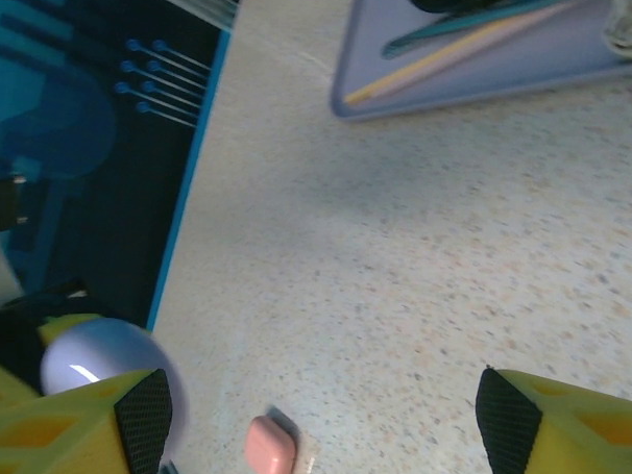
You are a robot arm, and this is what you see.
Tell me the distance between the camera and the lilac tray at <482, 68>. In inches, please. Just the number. 10.7
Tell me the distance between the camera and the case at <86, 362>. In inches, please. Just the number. 4.4
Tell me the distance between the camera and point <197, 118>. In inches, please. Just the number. 29.8
